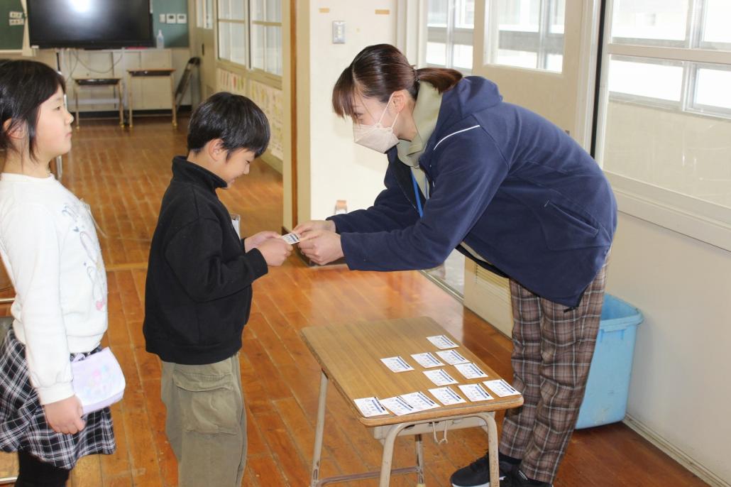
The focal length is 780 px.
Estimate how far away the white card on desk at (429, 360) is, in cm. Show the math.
Edge pixels: (411, 354), (444, 364)
Actual size ≈ 8.1 cm
Size in pixels = √((444 − 411)² + (364 − 354)²) = 34 px
Depth = focal length × actual size / size in pixels = 780 × 8.1 / 34 = 185.8 cm
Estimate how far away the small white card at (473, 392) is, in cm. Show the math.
Edge pixels: (458, 386), (493, 398)
Actual size ≈ 8.0 cm
Size in pixels = √((493 − 458)² + (398 − 386)²) = 37 px
Depth = focal length × actual size / size in pixels = 780 × 8.0 / 37 = 168.6 cm
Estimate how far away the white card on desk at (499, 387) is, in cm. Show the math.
Edge pixels: (483, 381), (520, 394)
Actual size ≈ 8.4 cm
Size in pixels = √((520 − 483)² + (394 − 381)²) = 39 px
Depth = focal length × actual size / size in pixels = 780 × 8.4 / 39 = 168.0 cm
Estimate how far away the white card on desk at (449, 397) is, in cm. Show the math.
Edge pixels: (428, 390), (466, 402)
Actual size ≈ 8.3 cm
Size in pixels = √((466 − 428)² + (402 − 390)²) = 40 px
Depth = focal length × actual size / size in pixels = 780 × 8.3 / 40 = 161.9 cm
